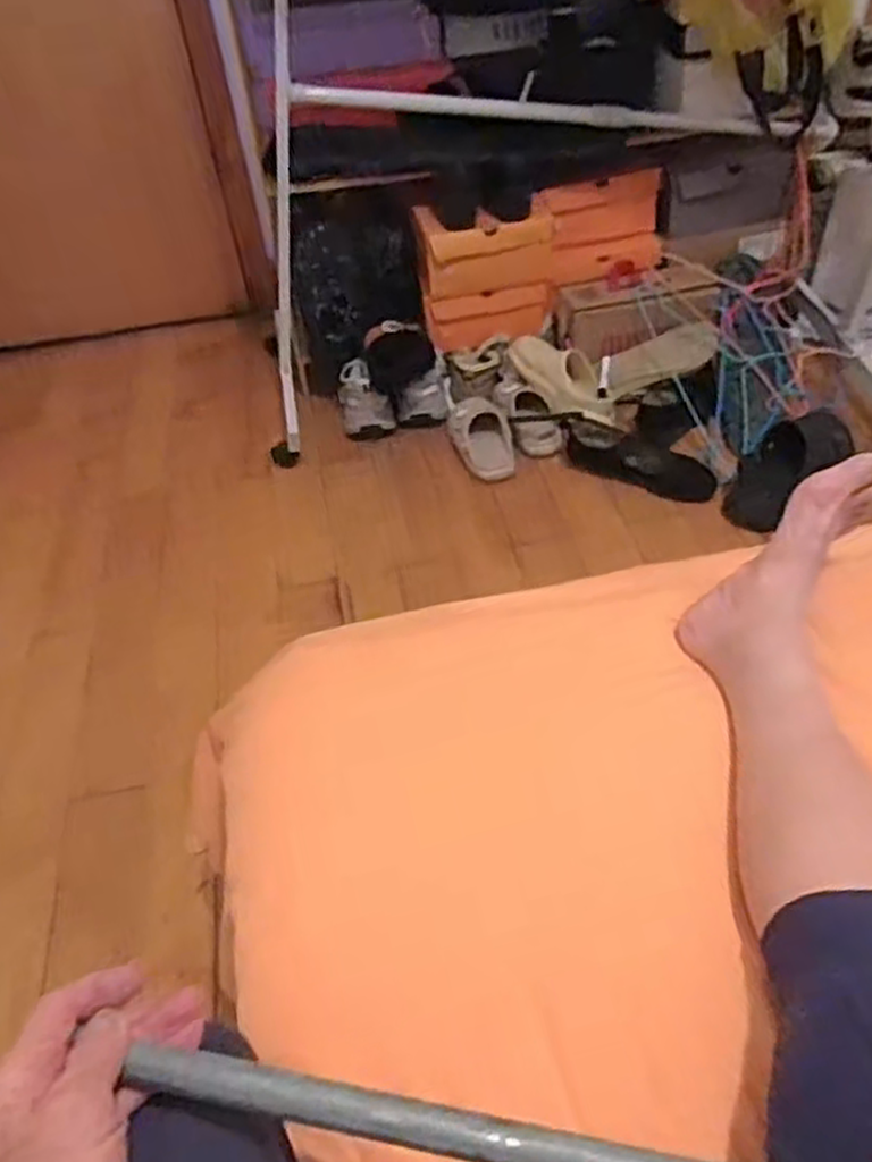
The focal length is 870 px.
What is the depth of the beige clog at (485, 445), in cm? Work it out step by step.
Edges: (481, 397), (481, 481)
Actual size ≈ 14.5 cm
Apparent size = 481 − 397 = 84 px
Depth = focal length × actual size ÷ apparent size = 870 × 14.5 ÷ 84 = 150.2 cm
